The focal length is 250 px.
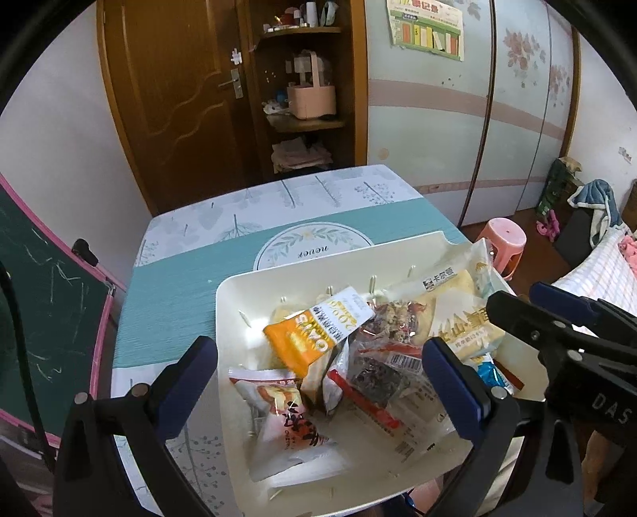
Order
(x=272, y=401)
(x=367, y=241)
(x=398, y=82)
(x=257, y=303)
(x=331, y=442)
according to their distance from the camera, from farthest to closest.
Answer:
(x=398, y=82), (x=367, y=241), (x=257, y=303), (x=331, y=442), (x=272, y=401)

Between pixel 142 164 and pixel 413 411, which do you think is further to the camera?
pixel 142 164

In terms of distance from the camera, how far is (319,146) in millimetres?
1253

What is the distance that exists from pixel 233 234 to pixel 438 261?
37.1cm

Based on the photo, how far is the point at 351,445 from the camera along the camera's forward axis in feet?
0.678

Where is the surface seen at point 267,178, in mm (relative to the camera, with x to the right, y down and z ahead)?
(-325, -609, 1532)

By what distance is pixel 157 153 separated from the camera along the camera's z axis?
1188 millimetres

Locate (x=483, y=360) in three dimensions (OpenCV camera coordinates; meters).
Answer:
(0.177, 0.095, 0.202)

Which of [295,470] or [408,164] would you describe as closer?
[295,470]

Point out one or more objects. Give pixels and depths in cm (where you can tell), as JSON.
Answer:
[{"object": "orange oat packet", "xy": [303, 342], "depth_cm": 20.3}, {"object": "green chalkboard", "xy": [44, 318]}, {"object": "white tray", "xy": [239, 294], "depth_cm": 27.3}, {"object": "pink stool", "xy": [504, 243], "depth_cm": 92.5}, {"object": "yellow bread bag", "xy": [458, 318], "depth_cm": 23.6}, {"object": "table", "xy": [167, 302], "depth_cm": 35.5}]

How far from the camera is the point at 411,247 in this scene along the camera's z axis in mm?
291

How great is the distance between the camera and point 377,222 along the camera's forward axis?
45.7 cm

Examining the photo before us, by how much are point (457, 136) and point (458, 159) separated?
0.143 m

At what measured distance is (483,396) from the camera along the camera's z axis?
0.200 feet

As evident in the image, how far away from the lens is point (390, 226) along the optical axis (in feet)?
1.464

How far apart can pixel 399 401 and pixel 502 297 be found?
0.147 meters

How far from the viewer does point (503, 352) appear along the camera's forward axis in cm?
22.6

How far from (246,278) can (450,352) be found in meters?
0.223
